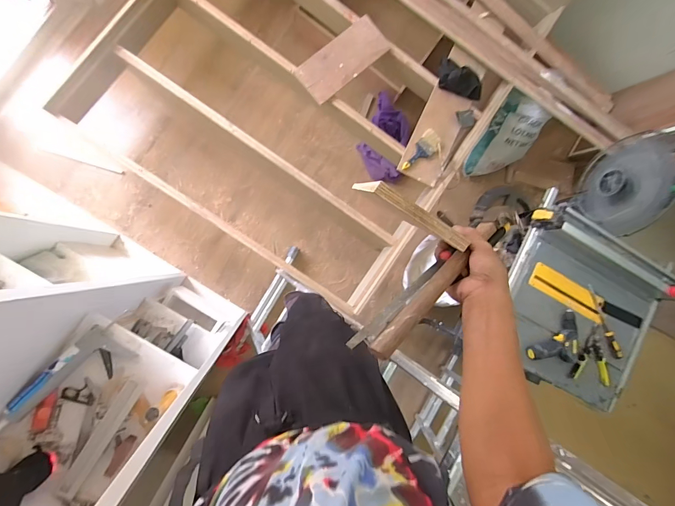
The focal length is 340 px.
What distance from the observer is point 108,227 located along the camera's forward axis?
173.0cm

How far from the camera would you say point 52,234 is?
1470 mm

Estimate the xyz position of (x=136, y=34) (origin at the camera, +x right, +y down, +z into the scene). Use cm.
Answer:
(-89.2, -97.0, 152.9)

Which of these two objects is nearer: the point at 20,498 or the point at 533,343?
the point at 20,498

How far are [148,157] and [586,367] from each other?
84.44 inches

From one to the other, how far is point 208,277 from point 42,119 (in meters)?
1.104

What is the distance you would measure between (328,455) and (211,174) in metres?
1.727

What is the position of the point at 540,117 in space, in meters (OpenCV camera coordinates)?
(0.995, -0.663, 1.693)

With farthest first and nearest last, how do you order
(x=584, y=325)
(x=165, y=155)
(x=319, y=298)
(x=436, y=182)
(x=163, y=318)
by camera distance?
(x=165, y=155) > (x=436, y=182) > (x=163, y=318) > (x=584, y=325) > (x=319, y=298)

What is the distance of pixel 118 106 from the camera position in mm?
1762

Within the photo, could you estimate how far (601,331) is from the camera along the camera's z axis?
127.6 centimetres

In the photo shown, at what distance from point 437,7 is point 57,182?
2.065 m

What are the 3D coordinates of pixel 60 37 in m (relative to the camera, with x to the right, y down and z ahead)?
(-1.347, -1.048, 1.673)

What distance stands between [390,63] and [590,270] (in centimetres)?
131.4

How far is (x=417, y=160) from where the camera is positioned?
5.254 ft

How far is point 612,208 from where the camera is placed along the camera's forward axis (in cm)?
130.8

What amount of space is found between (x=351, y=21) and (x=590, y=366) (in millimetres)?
1690

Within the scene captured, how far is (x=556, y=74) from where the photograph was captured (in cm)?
153.4

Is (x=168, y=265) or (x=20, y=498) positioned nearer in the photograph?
(x=20, y=498)

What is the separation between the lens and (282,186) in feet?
5.955

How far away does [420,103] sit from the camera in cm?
175.2

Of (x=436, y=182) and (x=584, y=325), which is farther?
(x=436, y=182)

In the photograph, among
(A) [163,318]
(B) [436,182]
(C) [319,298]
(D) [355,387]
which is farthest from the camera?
(B) [436,182]
